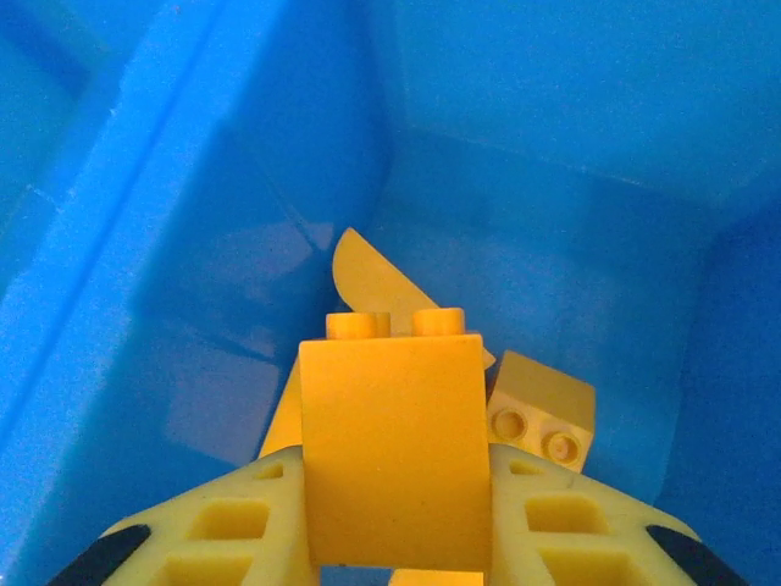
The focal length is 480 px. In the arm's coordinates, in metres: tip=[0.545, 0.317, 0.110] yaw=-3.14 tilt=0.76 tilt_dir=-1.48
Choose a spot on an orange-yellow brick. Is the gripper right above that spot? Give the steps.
Orange-yellow brick: at (393, 440)
Spot straight below the gripper: (397, 474)
Gap right in the image ≈ 0.002 m
Gap up in the image ≈ 0.006 m
Image right, in the arm's axes = (cos(yaw), sin(yaw)) = (cos(-3.14), sin(-3.14)) = (-1.000, -0.002)
Image up, in the arm's axes = (-sin(yaw), cos(yaw)) = (0.002, -1.000)
Move = gap right × image right + gap up × image up = 0.002 × (-1.000, -0.002) + 0.006 × (0.002, -1.000) = (-0.002, -0.006) m
Goal = tip + move = (0.545, 0.317) + (-0.002, -0.006) = (0.543, 0.311) m
Distance to move = √((-0.002)² + (-0.006)²) = 0.006 m
Lined up (within 0.02 m)? 0.006 < 0.02, so yes
